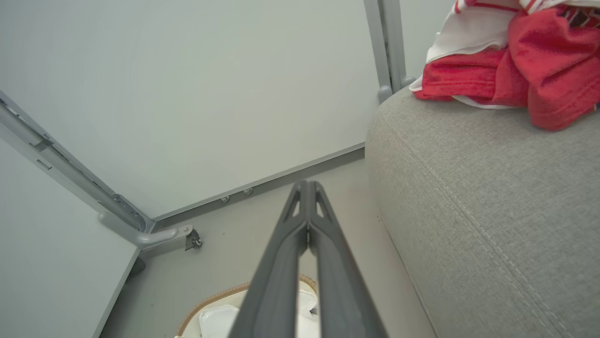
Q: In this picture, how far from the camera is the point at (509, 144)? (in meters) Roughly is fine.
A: 0.22 m
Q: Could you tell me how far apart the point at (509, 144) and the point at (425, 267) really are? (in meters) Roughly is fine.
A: 0.16 m
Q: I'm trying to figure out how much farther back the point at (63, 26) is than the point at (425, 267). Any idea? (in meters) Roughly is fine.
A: 0.24 m
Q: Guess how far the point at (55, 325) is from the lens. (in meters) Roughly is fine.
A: 0.53 m
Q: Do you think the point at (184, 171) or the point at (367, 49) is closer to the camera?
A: the point at (367, 49)
